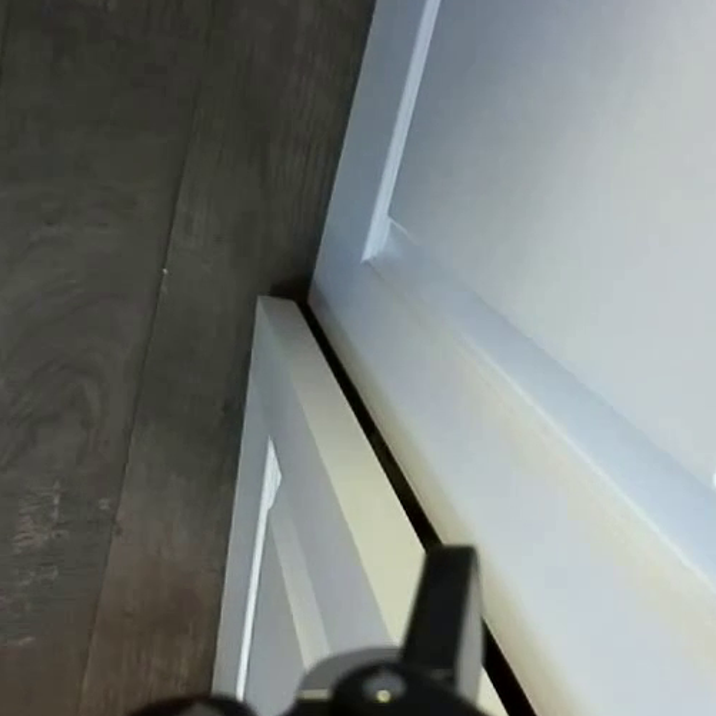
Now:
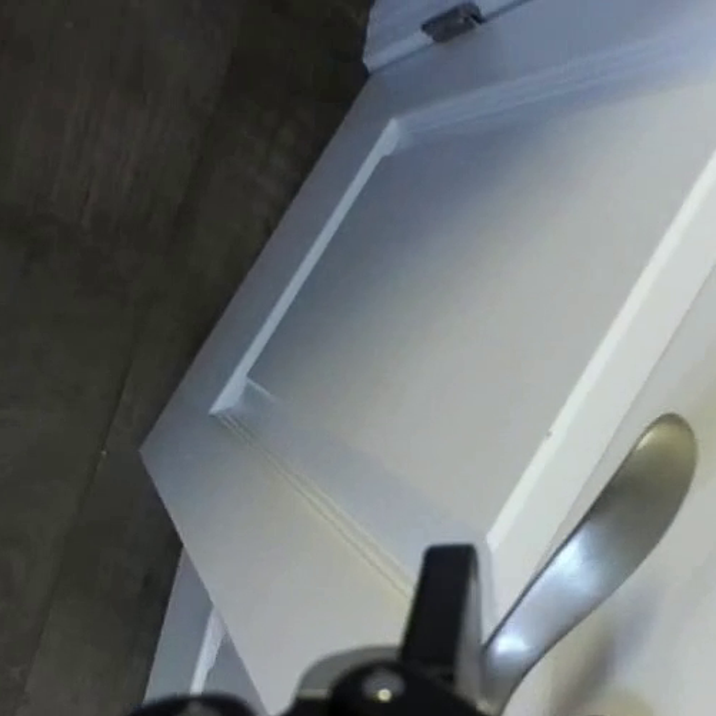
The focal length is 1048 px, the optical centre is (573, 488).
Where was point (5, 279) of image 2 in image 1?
[33, 77]
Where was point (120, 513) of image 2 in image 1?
[190, 336]
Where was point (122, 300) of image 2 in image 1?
[164, 96]
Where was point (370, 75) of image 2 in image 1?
out of view
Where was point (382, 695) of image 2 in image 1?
on the gripper
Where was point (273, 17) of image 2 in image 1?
out of view
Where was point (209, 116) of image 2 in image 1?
out of view
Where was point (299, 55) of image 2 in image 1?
out of view
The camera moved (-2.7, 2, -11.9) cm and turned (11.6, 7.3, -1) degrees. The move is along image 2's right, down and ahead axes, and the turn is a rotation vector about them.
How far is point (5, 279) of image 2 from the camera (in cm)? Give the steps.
In image 1: (33, 77)
Lens distortion: small
Corrected for the turn = (33, 77) rotated by (-11.6, -7.3, 1) degrees = (-104, 275)
Parallax in x = -104 - 5 = -109 px
Pixels from centre = -104 - 573 = -677 px
Depth = (focal length * move right - pixels from centre * move ahead) / parallax = (1048 * (-2.7) - (-677) * (-11.9)) / (-109) = (-2829.6 - 8056.3) / (-109) = -10885.9 / (-109) = 99.9 cm
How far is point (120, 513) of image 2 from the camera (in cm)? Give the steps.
In image 1: (190, 336)
Lens distortion: small
Corrected for the turn = (190, 336) rotated by (-11.6, -7.3, 1) degrees = (36, 539)
Parallax in x = 36 - 120 = -84 px
Pixels from centre = 36 - 573 = -537 px
Depth = (focal length * move right - pixels from centre * move ahead) / parallax = (1048 * (-2.7) - (-537) * (-11.9)) / (-84) = (-2829.6 - 6390.3) / (-84) = -9219.9 / (-84) = 109.8 cm
